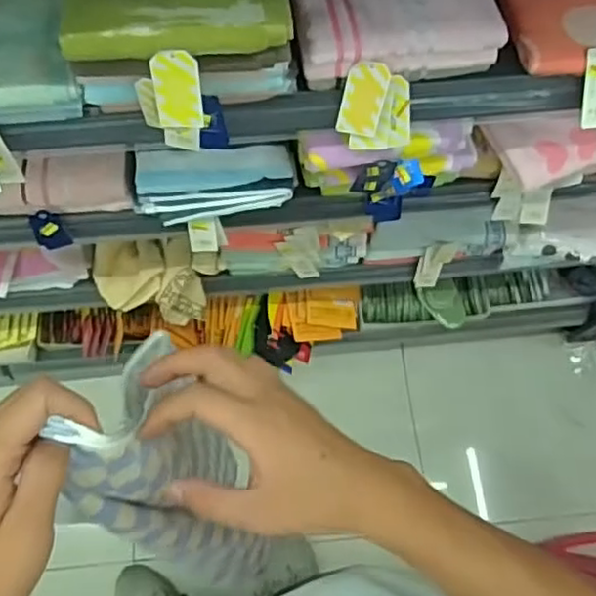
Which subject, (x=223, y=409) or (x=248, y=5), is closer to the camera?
(x=223, y=409)

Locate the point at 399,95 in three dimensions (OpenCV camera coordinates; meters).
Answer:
(0.098, -0.201, 0.616)

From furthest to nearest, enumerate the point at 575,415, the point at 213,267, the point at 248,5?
the point at 575,415 > the point at 213,267 > the point at 248,5

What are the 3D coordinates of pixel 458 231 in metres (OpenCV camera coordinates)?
(0.262, -0.118, 1.075)

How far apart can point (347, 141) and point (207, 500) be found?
40.9cm

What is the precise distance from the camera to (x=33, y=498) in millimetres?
323

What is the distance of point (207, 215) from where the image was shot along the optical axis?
2.718 ft

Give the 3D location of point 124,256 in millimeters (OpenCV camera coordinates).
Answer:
(-297, -78, 1105)

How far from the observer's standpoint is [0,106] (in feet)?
1.88

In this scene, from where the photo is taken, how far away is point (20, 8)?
0.59 metres

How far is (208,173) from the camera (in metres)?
0.78

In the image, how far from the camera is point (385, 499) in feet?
1.30

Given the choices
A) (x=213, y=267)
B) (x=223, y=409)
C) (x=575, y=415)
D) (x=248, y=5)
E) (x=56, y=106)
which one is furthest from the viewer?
(x=575, y=415)

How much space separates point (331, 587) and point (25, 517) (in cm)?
36.0

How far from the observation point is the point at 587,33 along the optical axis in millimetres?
622

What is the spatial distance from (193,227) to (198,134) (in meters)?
0.26

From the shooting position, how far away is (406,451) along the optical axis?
5.230 ft

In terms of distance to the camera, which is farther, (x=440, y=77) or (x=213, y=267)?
(x=213, y=267)

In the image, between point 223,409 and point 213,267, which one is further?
point 213,267

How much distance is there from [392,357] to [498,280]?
12.48 inches

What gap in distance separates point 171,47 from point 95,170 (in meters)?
0.34

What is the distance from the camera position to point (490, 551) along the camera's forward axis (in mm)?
393

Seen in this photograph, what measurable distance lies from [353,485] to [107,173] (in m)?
0.55
